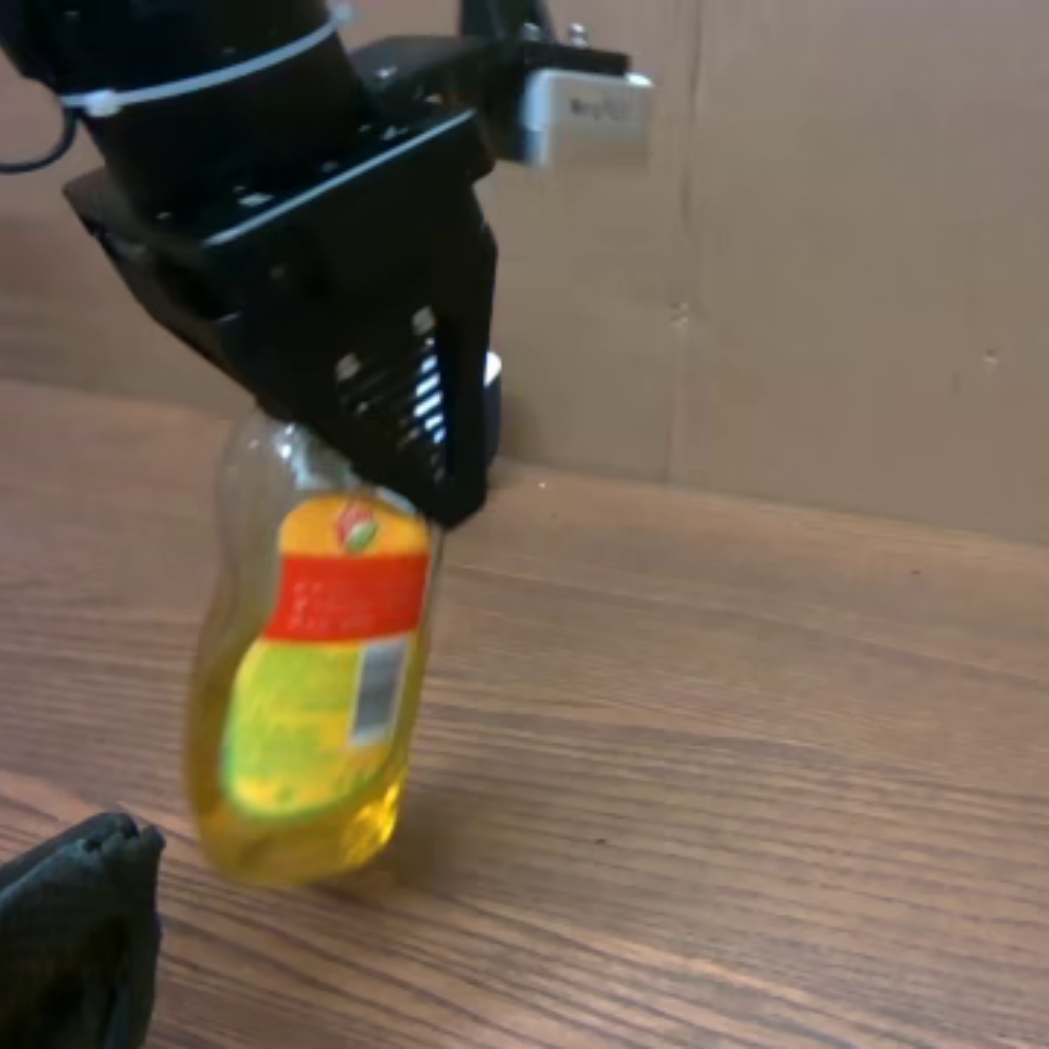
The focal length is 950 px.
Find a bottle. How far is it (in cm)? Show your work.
Position in the image: (310, 642)
Edges: (203, 641), (419, 670)
Span in pixels = √((419 − 203)² + (670 − 641)²) = 218 px
Physical span ≈ 5.8 cm
Distance from the camera = focal length × physical span ÷ span in pixels = 950 × 5.8 ÷ 218 = 25.3 cm
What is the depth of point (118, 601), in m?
0.479
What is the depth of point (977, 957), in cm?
31.3
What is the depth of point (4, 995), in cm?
7.3
